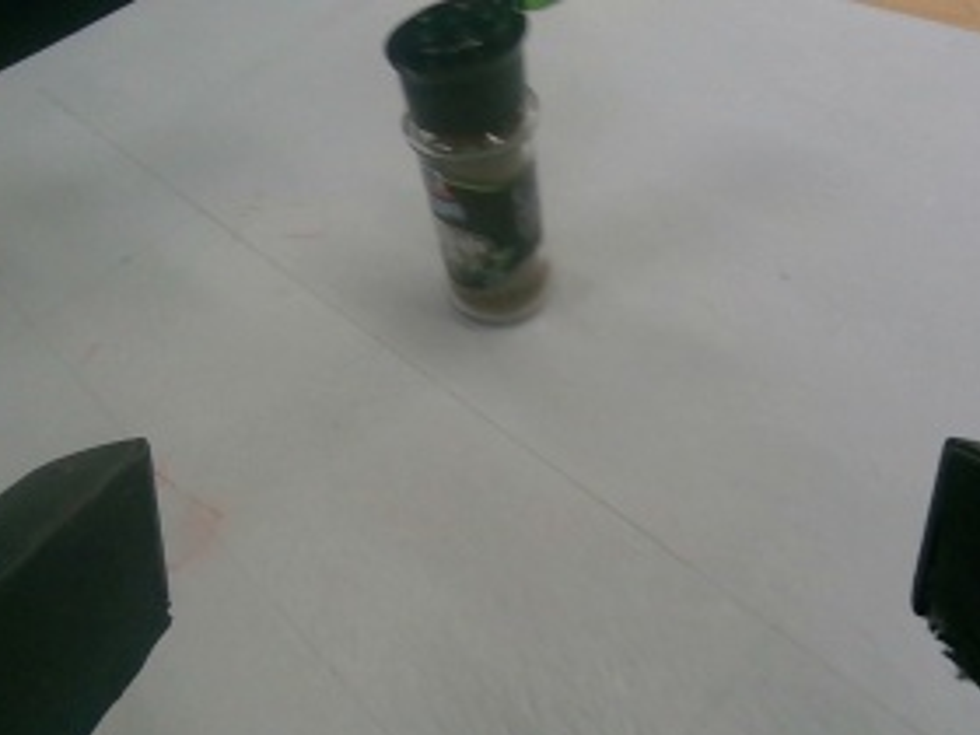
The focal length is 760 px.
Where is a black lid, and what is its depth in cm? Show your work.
Pixel: (456, 43)
Endpoints: (393, 66), (523, 66)
Apparent span = 523 - 393 = 130 px
True span ~ 3.6 cm
Depth = focal length * true span / apparent span = 760 * 3.6 / 130 = 21.0 cm
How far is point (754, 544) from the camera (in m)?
0.22
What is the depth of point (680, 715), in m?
0.20
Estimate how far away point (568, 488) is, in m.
0.24
